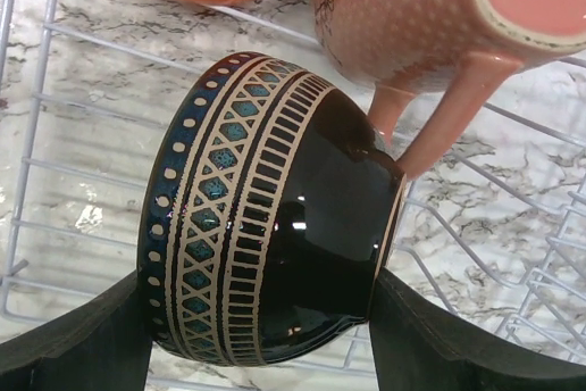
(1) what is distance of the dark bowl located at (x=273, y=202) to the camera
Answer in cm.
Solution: 11.0 centimetres
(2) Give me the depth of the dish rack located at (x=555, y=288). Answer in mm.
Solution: 314 millimetres
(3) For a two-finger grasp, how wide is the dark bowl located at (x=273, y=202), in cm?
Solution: 6.8 centimetres
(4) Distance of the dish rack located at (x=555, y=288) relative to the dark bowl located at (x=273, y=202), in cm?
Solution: 28.8 centimetres
